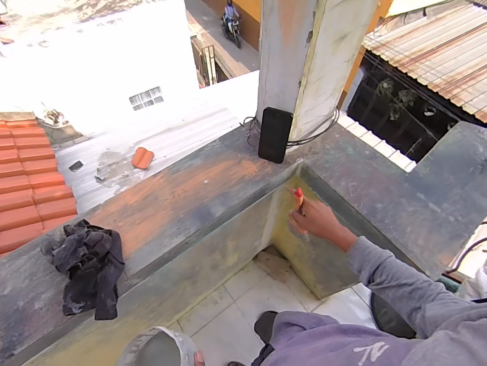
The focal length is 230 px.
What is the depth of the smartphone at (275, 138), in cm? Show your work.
Edges: (279, 109), (268, 160)
Physical size across the view ≈ 14.4 cm
Size in the image = √((279 - 268)² + (160 - 109)²) = 52 px
Distance from the camera = focal length · physical size / size in the image = 230 · 14.4 / 52 = 63.7 cm
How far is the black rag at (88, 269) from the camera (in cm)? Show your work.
Edges: (81, 219), (81, 312)
Physical size across the view ≈ 20.0 cm
Size in the image = 312 - 219 = 93 px
Distance from the camera = focal length · physical size / size in the image = 230 · 20.0 / 93 = 49.5 cm
